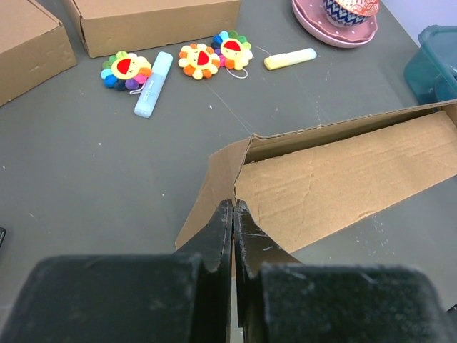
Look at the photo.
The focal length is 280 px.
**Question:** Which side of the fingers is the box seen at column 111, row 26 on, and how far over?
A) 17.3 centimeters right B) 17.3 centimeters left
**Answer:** B

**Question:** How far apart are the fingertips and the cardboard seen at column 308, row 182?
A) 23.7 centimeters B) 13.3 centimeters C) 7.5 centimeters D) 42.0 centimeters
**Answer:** C

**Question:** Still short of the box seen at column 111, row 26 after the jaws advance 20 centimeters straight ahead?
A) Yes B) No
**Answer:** A

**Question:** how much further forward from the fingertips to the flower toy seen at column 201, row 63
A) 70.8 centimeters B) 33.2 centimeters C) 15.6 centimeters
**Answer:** B

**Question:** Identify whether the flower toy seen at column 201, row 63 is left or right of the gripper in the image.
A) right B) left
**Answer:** B

